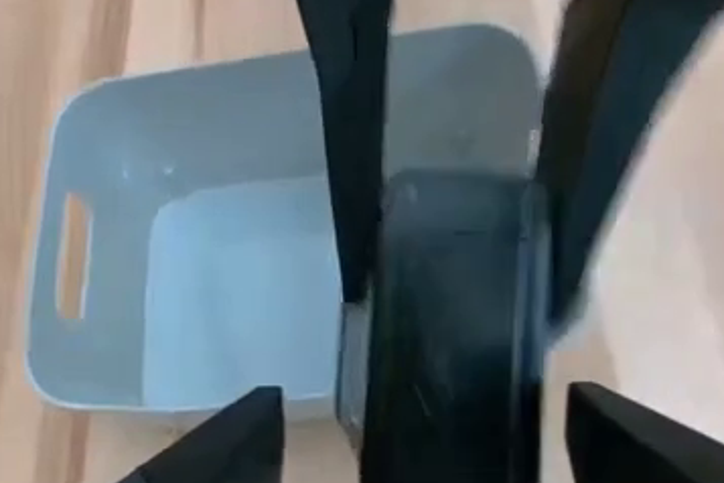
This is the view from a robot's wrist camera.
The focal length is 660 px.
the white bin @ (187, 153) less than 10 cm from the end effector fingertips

No.

